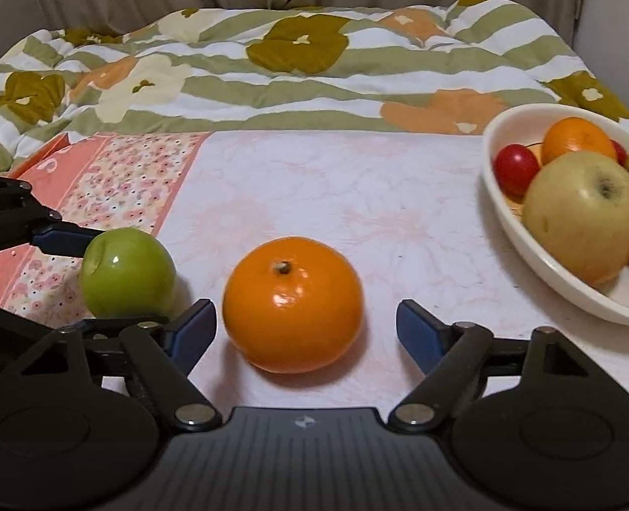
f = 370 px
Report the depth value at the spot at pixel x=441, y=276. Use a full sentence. The spot at pixel x=441, y=276 lies at roughly 19cm from the camera.
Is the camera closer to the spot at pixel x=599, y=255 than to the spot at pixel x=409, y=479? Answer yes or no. no
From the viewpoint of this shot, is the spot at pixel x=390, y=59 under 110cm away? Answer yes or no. yes
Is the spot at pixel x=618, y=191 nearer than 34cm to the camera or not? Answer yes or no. yes
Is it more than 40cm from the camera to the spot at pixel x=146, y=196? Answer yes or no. no
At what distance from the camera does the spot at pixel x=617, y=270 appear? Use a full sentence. Judging by eye, the spot at pixel x=617, y=270 is 15cm from the camera.
